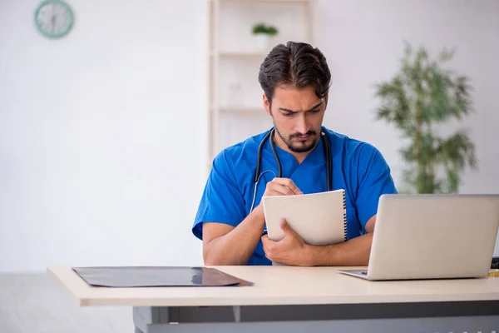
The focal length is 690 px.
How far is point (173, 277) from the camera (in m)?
1.495
